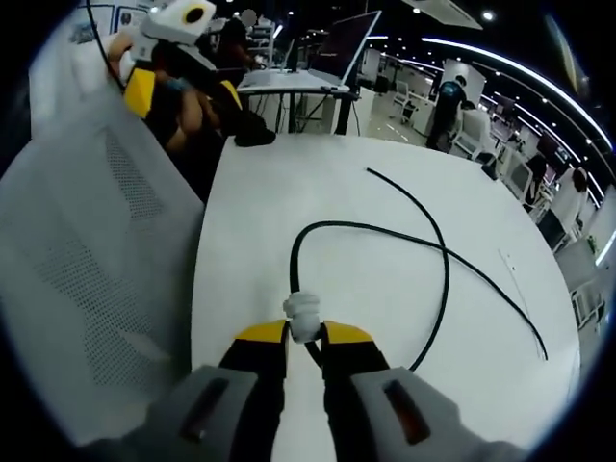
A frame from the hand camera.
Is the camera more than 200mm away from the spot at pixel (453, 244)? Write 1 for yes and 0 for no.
1
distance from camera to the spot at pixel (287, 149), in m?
0.440m
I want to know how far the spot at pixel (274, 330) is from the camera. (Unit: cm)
9.6cm
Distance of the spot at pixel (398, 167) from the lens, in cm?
45.2cm
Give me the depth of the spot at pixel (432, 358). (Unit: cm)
17.1cm
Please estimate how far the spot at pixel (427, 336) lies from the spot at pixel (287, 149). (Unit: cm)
44.8cm
